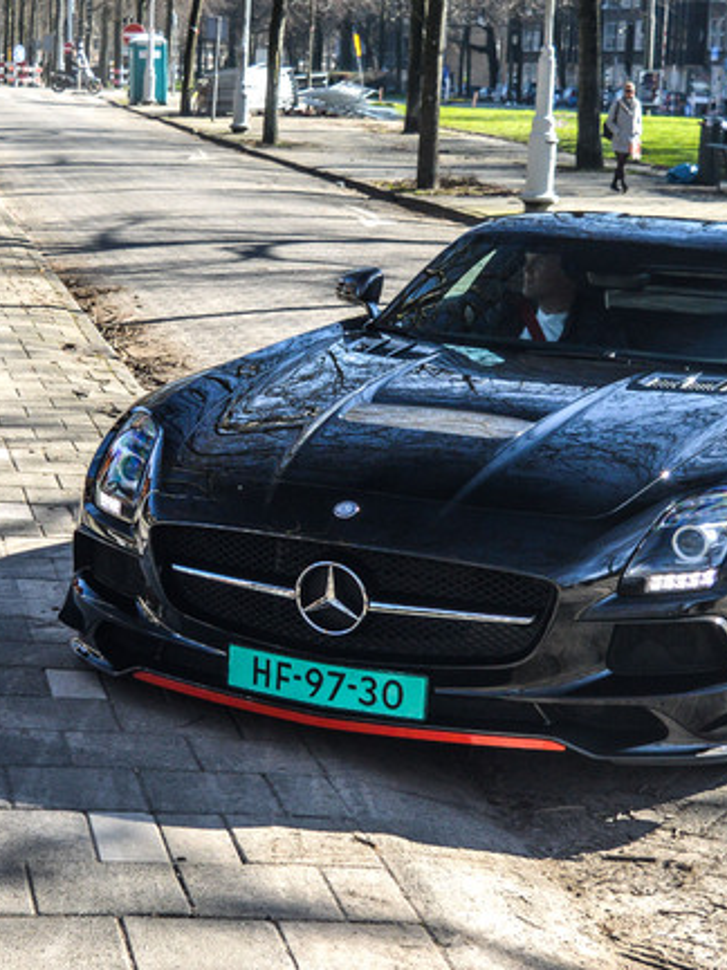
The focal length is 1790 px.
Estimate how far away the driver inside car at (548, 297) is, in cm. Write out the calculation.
Edge pixels: (549, 253), (547, 342)
Physical size ≈ 30.6 cm
Size in pixels = sqrt((549 - 547)^2 + (342 - 253)^2) = 89 px
Depth = focal length * physical size / size in pixels = 1790 * 30.6 / 89 = 615.4 cm
